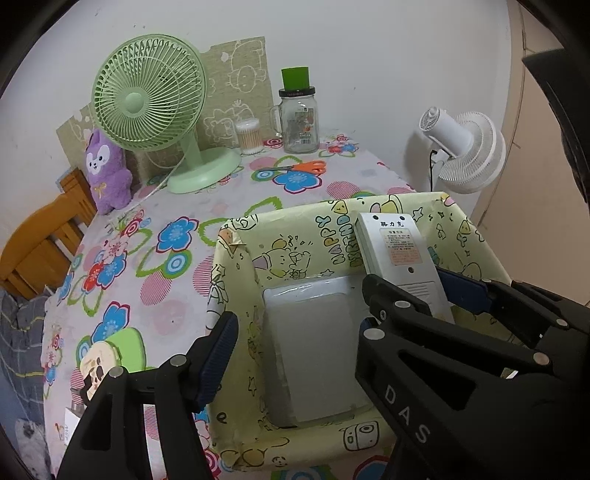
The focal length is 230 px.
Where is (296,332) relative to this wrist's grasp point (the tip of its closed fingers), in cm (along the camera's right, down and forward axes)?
(-0.1, 3.2, 6.6)

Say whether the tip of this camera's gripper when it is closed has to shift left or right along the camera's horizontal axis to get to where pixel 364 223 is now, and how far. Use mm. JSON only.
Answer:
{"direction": "right", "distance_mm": 46}

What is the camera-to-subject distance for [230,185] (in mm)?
386

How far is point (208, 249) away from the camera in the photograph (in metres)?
0.286

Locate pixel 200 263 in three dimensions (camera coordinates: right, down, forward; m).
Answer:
(-0.124, 0.007, 0.272)

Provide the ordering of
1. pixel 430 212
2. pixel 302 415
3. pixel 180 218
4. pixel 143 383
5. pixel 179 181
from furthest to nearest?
pixel 179 181 → pixel 180 218 → pixel 430 212 → pixel 302 415 → pixel 143 383

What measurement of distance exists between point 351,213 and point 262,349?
0.130 metres

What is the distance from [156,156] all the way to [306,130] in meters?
0.385

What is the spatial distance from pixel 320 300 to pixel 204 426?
165 mm

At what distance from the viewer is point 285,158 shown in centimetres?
43.4

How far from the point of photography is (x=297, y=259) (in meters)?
0.191

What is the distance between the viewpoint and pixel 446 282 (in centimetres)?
12.2

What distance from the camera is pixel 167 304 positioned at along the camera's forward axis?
23.6cm

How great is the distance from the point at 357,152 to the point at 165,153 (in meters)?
0.469

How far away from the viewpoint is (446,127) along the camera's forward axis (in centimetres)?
43.7

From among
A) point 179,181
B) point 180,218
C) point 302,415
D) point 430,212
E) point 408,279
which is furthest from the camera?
point 179,181

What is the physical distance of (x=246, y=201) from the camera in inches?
13.72

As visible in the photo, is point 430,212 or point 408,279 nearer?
point 408,279

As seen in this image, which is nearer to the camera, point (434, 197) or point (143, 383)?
point (143, 383)

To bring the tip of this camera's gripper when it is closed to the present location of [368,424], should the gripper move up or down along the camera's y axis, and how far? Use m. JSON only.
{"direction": "down", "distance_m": 0.039}

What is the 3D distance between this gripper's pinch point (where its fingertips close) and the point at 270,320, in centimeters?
8.1

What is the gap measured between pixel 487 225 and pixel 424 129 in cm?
83.5

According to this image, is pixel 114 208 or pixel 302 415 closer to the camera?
pixel 302 415

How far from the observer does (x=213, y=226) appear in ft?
1.037

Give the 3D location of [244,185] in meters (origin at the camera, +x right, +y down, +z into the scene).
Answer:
(-0.093, -0.128, 0.381)

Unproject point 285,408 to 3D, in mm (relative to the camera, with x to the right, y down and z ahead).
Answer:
(-10, 121, 154)

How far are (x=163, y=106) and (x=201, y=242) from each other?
219 millimetres
